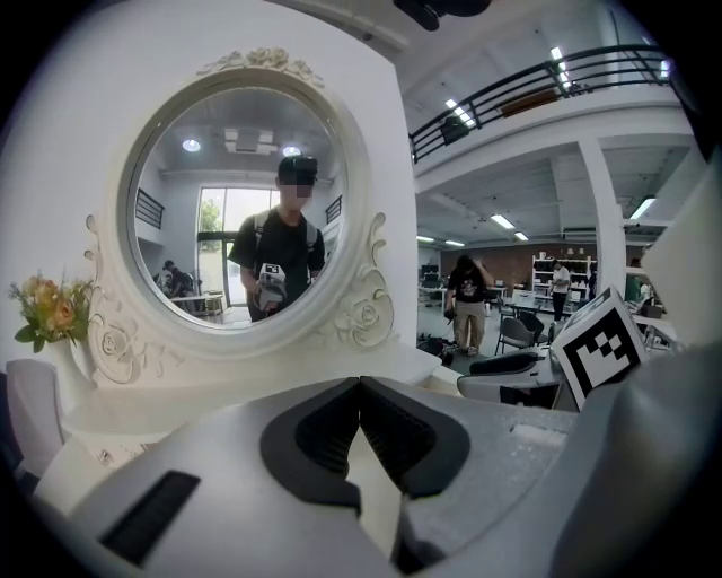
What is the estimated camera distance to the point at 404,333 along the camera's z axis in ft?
1.62

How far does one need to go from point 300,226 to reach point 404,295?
328mm

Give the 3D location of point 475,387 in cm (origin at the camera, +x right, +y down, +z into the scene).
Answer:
(13.3, 11.4, 15.8)

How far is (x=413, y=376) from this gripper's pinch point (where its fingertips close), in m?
0.21

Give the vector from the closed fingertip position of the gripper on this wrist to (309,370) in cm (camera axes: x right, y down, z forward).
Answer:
(-10.8, 10.7, 19.8)

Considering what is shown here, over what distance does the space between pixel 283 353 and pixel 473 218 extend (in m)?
4.57

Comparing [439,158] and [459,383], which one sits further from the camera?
[439,158]

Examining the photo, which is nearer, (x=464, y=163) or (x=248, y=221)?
(x=248, y=221)

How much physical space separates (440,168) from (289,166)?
8.941 ft

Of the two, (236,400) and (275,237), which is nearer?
(236,400)

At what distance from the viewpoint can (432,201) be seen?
9.257ft

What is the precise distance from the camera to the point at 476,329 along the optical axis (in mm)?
1925

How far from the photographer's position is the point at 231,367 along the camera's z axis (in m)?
0.24

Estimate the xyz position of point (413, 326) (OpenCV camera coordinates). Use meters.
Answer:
(0.167, 0.119, 0.518)

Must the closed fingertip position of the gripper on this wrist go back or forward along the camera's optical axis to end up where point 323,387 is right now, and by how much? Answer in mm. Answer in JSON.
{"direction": "back", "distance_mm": 23}

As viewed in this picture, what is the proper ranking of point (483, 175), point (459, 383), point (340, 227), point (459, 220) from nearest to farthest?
point (459, 383), point (340, 227), point (483, 175), point (459, 220)

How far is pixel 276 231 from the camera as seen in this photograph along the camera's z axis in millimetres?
287

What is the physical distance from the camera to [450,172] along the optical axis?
1971mm

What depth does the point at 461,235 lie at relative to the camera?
4367 millimetres

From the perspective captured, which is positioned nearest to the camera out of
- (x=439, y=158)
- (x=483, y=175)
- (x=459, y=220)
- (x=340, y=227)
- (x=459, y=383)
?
(x=459, y=383)

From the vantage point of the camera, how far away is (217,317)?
24.5 cm

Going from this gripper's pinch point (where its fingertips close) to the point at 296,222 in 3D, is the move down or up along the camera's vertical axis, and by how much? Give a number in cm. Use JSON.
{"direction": "up", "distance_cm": 18.0}

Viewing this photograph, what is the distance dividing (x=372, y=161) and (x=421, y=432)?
49.0cm

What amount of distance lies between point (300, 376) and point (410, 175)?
2.011ft

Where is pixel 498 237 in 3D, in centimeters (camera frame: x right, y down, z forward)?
(415.2, -156.3, 420.5)

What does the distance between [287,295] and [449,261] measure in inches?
199.04

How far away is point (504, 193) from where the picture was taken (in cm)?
231.0
